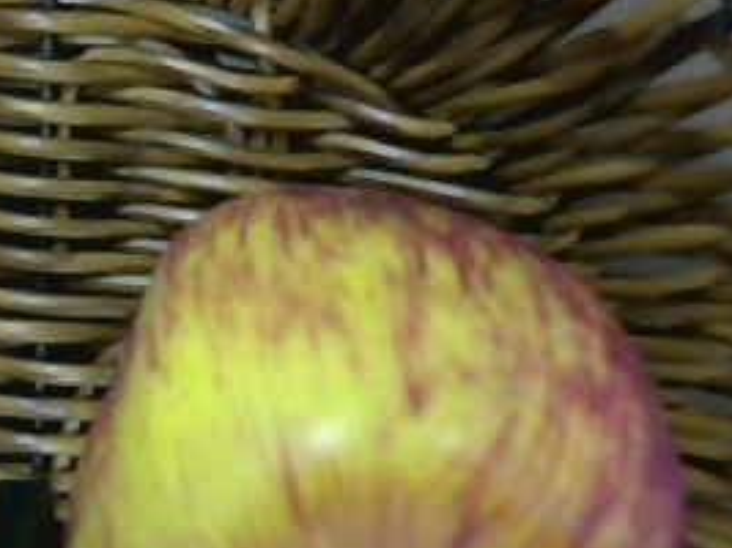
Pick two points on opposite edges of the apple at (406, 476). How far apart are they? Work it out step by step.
Physical size ≈ 5.9 cm
Opposite edges: (78, 476), (681, 476)
Apparent size = 681 - 78 = 603 px
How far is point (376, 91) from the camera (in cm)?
17.5
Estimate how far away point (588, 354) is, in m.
0.121
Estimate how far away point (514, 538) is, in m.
0.112
